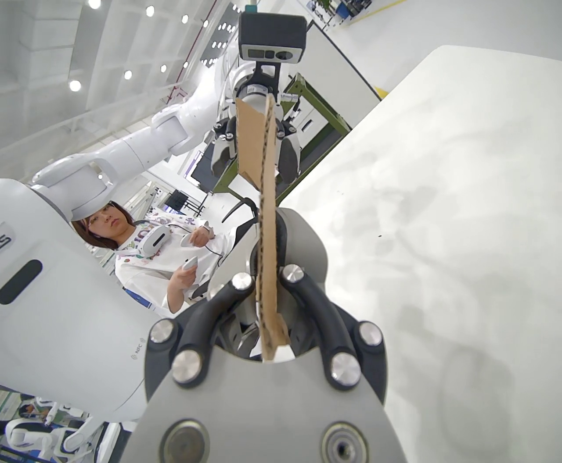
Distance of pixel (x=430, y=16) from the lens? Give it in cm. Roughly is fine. It's roughly 153 cm from the lens.
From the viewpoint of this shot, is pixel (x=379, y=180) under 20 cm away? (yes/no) No
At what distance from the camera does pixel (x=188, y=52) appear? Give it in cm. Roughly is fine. Depth: 562 cm.
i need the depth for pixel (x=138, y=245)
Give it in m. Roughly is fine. Maybe 0.85 m.
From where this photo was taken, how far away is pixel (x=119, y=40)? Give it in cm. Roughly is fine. About 383 cm from the camera.
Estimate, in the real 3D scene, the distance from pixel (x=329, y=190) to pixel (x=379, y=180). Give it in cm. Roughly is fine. I'd say 14 cm.
